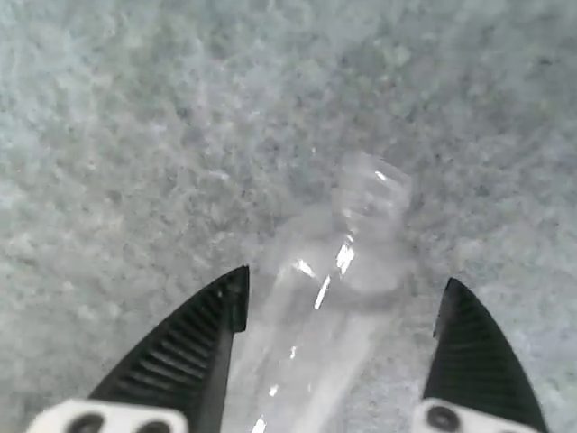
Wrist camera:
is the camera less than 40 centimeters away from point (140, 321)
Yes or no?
yes

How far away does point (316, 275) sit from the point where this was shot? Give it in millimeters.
148 millimeters

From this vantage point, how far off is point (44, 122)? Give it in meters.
0.129 meters

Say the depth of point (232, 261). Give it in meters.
0.146 meters

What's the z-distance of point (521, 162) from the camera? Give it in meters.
0.127 meters

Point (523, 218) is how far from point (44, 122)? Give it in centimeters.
15.7 centimeters

